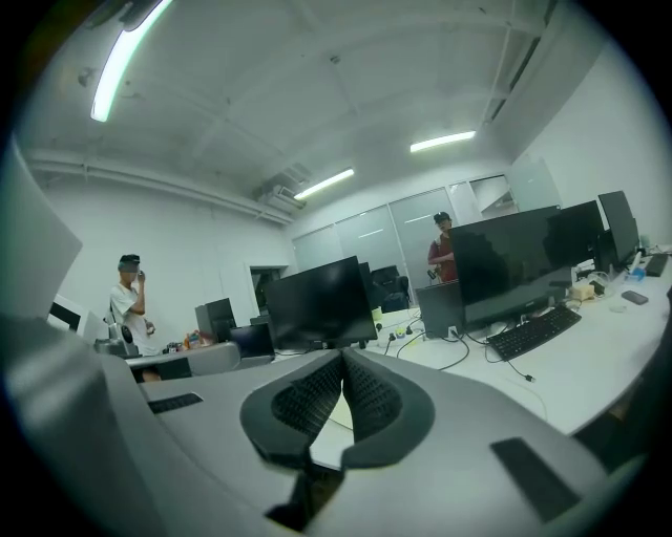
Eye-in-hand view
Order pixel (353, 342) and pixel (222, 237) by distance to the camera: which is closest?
Looks like pixel (353, 342).
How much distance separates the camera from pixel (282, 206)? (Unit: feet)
Estimated at 11.8 feet.
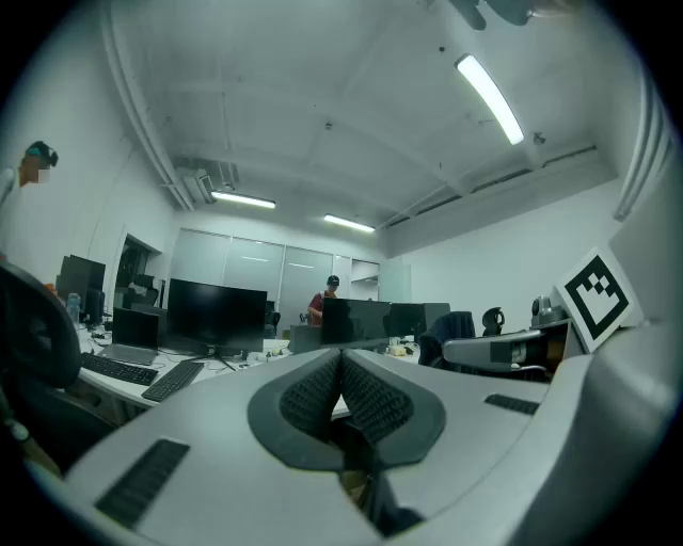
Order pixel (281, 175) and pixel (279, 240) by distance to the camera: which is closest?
Looks like pixel (281, 175).
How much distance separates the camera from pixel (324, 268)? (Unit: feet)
Estimated at 13.3 feet.
